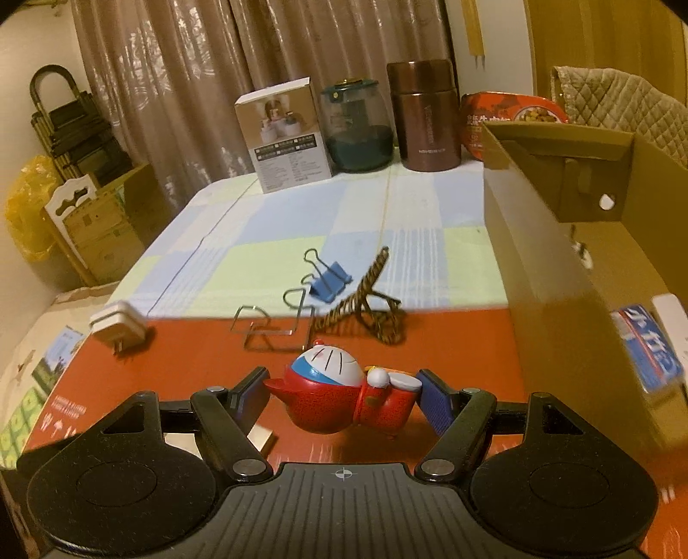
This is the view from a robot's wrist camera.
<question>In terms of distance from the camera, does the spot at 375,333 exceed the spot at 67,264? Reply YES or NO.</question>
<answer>NO</answer>
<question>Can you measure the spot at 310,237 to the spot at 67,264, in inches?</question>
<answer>53.2 inches</answer>
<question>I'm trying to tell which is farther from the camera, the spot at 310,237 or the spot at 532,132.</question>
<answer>The spot at 310,237</answer>
